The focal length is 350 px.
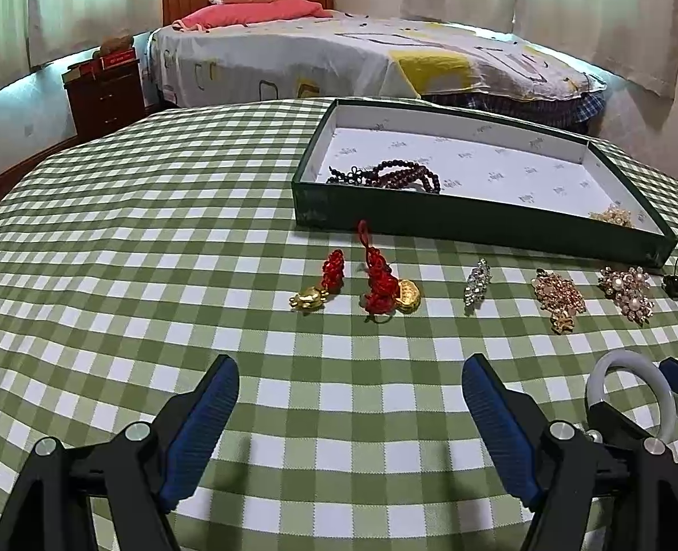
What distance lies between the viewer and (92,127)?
60.41 inches

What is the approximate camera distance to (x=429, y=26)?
141.5 cm

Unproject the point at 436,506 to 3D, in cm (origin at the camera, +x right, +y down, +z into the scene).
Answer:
(3.8, 9.3, 11.7)

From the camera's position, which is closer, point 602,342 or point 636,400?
point 636,400

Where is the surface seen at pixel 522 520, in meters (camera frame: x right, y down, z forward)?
(0.075, 0.103, 0.106)

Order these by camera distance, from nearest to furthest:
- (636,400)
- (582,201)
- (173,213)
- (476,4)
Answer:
(636,400) → (173,213) → (582,201) → (476,4)

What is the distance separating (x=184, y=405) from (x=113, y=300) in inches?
5.98

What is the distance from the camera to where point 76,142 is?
5.682ft

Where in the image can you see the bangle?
[630, 392]

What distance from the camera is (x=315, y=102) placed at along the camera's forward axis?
47.2 centimetres

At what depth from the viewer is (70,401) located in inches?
5.49

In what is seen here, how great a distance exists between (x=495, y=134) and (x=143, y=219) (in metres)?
0.386

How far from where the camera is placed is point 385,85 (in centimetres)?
53.6

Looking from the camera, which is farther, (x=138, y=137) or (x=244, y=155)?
(x=138, y=137)

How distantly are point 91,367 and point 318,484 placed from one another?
137 millimetres

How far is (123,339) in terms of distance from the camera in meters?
0.172

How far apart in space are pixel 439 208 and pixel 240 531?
0.694 feet

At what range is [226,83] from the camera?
3.218 feet
